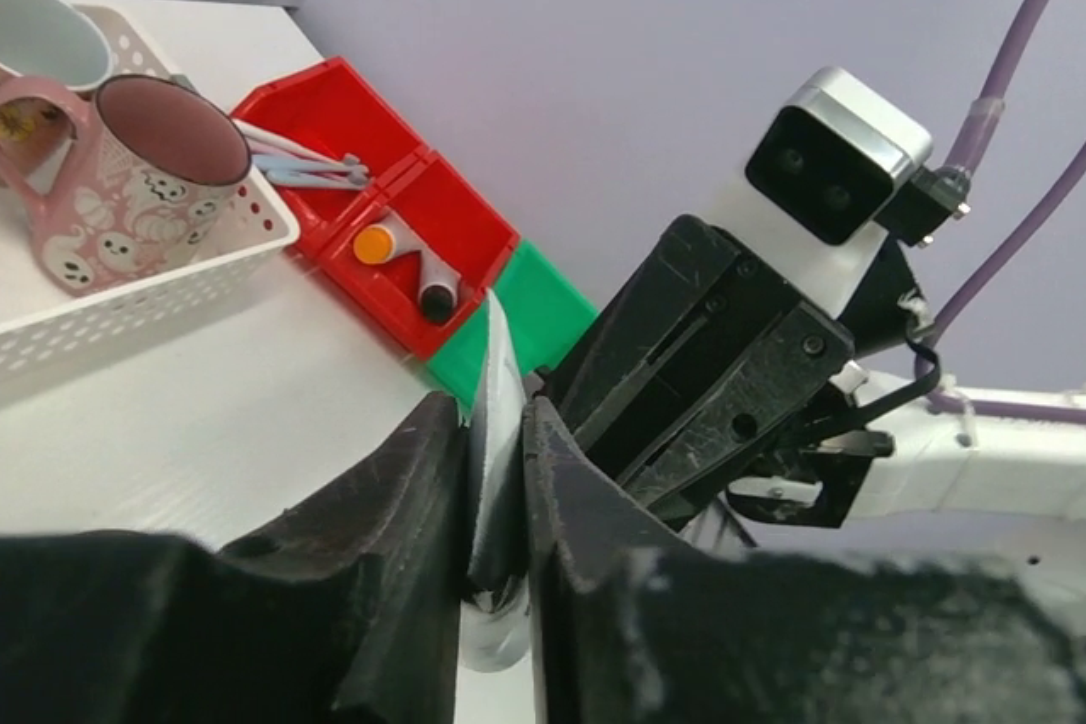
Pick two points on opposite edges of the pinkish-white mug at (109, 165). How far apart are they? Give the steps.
Real size ~ 12.0 cm
Edge pixels: (28, 204), (222, 113)
Size in pixels = sqrt((222 - 28)**2 + (204 - 113)**2) = 214 px
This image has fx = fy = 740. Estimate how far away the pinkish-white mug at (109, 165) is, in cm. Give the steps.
Distance from the camera = focal length * real size / size in pixels = 740 * 12.0 / 214 = 41.5 cm
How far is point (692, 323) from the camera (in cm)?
23.5
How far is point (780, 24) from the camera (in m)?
0.68
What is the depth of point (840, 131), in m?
0.21
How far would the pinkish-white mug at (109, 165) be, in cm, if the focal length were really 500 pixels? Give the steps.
Distance from the camera = focal length * real size / size in pixels = 500 * 12.0 / 214 = 28.0 cm
